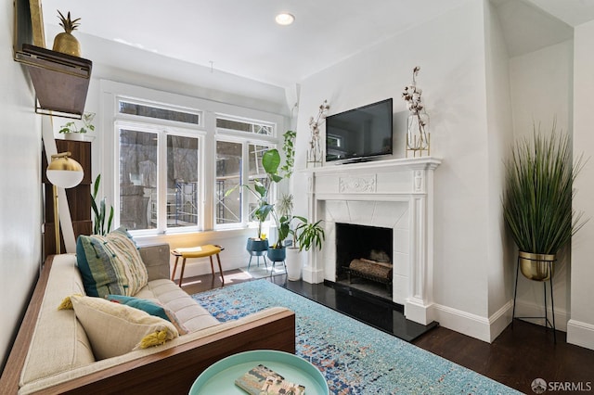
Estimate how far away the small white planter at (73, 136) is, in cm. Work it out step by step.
Opposite edges: (64, 135), (84, 137)
True size ~ 19.4 cm
Apparent size = sqrt((84 - 64)**2 + (137 - 135)**2) = 20 px
Focal length ~ 290 px
Distance = focal length * true size / apparent size = 290 * 19.4 / 20 = 281.3 cm
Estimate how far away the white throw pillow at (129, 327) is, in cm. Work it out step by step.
Opposite edges: (65, 299), (179, 334)
True size ~ 39.5 cm
Apparent size = sqrt((179 - 65)**2 + (334 - 299)**2) = 119 px
Distance = focal length * true size / apparent size = 290 * 39.5 / 119 = 96.3 cm
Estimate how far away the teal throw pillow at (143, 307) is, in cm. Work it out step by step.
Opposite edges: (106, 296), (169, 318)
True size ~ 27.7 cm
Apparent size = sqrt((169 - 106)**2 + (318 - 296)**2) = 67 px
Distance = focal length * true size / apparent size = 290 * 27.7 / 67 = 119.9 cm
